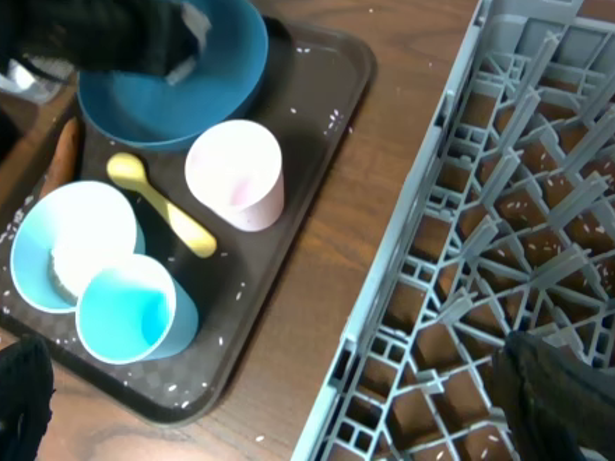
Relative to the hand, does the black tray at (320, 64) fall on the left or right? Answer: Right, that's it.
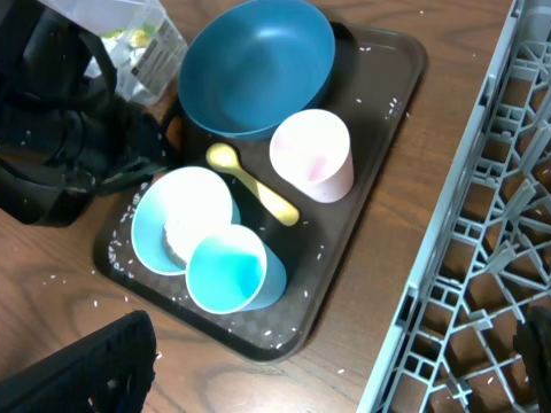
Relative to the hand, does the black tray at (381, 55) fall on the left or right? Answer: Right, that's it.
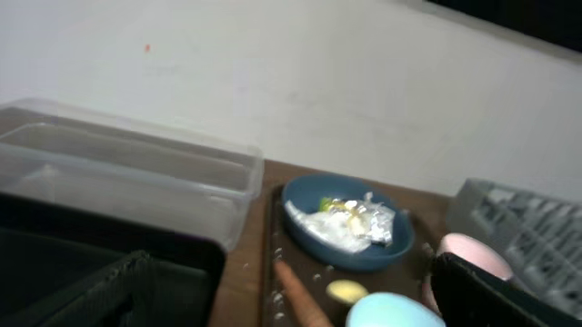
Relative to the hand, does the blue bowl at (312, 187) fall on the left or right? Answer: Right, that's it.
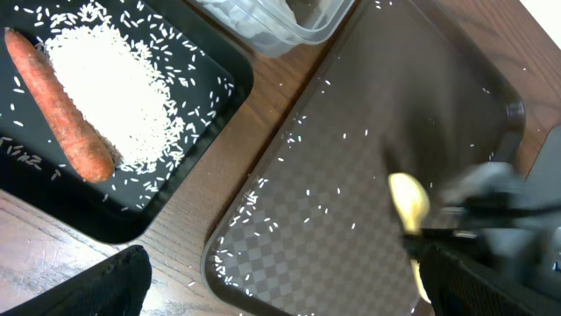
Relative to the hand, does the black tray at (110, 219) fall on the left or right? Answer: Left, that's it.
